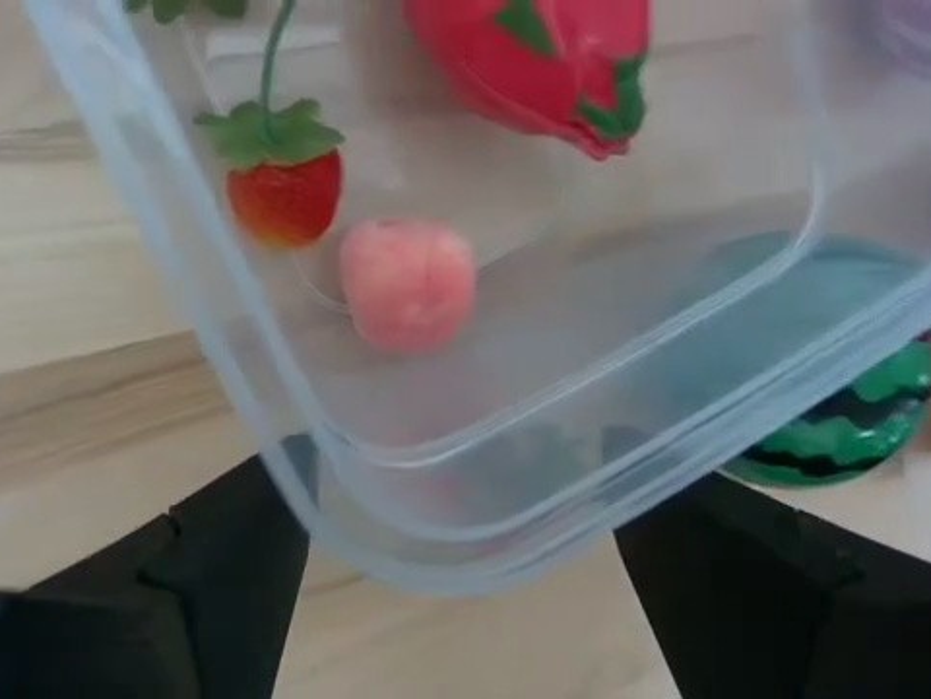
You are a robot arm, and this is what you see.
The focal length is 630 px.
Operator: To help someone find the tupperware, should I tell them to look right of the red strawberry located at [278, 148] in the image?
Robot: yes
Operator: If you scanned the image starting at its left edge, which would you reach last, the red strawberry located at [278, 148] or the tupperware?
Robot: the tupperware
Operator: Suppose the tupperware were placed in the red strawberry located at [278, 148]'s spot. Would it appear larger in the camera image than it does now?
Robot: yes
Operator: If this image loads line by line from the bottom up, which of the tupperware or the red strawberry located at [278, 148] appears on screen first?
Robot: the tupperware
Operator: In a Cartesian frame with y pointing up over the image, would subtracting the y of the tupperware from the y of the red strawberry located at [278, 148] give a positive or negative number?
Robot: positive
